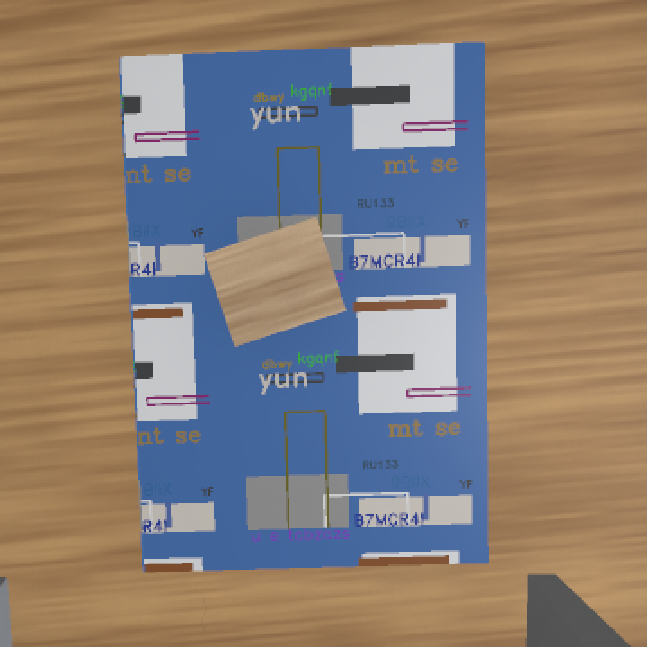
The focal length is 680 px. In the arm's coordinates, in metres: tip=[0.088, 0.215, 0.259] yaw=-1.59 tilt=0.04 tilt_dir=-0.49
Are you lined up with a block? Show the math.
Block: pixel (275, 281)
Where the gripper would land: (255, 436)
Error right in the image ~ 0.009 m
Error up in the image ~ 0.067 m
Image right, in the arm's axes = (cos(yaw), sin(yaw)) = (cos(-1.59), sin(-1.59)) = (-0.019, -1.000)
Image up, in the arm's axes = (-sin(yaw), cos(yaw)) = (1.000, -0.019)
Move = error right * image right + error up * image up = 0.009 * (-0.019, -1.000) + 0.067 * (1.000, -0.019) = (0.067, -0.010) m
Target = tip + move = (0.088, 0.215) + (0.067, -0.010) = (0.155, 0.205) m
Length of the move = sqrt(0.067**2 + (-0.010)**2) = 0.068 m
Lined up (within 0.02 m)? 0.068 >= 0.02, so no
